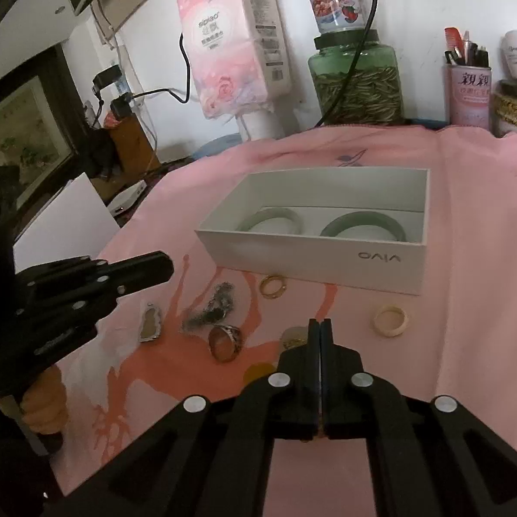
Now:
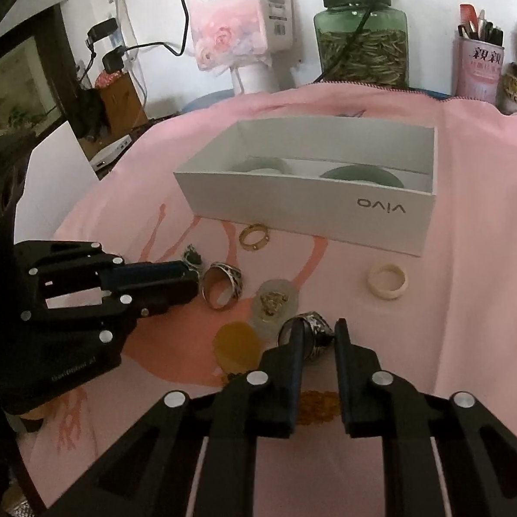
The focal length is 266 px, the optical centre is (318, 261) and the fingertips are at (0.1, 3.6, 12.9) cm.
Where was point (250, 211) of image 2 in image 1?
[267, 264]
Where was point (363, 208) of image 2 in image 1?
[363, 260]
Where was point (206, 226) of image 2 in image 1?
[229, 276]
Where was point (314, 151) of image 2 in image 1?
[320, 200]
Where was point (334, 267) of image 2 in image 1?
[343, 311]
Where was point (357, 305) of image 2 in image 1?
[364, 345]
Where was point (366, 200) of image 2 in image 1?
[366, 253]
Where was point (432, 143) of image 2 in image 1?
[424, 188]
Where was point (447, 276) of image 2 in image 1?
[444, 308]
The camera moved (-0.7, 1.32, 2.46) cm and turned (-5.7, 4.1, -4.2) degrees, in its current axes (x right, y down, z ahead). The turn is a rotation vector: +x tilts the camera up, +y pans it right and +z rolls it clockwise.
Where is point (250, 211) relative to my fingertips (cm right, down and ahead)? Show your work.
In image 1: (267, 264)
Lens distortion: too large to triangulate
Depth by eye ≈ 18.1 cm
Right of the camera ≈ -4.8 cm
Down from the camera ≈ -3.5 cm
From the fingertips = (right, down, depth) - fingertips = (-4.8, -3.5, 18.1) - (0.1, 3.6, 12.9) = (-4.9, -7.1, 5.2) cm
Between the fingers? no
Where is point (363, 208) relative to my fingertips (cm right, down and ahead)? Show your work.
In image 1: (363, 260)
Lens distortion: small
With the camera's turn undone = (363, 260) rotated by (5.7, -4.1, 4.2) degrees = (345, 236)
Parallax in y = 236 - 208 = 28 px
Pixels from centre = 236 - 261 = -25 px
Depth = (focal length · move down - pixels from centre · move ahead) / parallax = (266 · 1.32 - (-25) · 2.46) / 28 = (351.12 - (-61.5)) / 28 = 412.62 / 28 = 14.7 cm
Right of the camera = (x - centre x) · depth / focal length = (363 - 318) · 14.7 / 266 = 2.5 cm
Down from the camera = (y - centre y) · depth / focal length = (208 - 261) · 14.7 / 266 = -2.9 cm
From the fingertips = (right, down, depth) - fingertips = (2.5, -2.9, 14.7) - (0.1, 3.6, 12.9) = (2.4, -6.5, 1.8) cm
Between the fingers? no
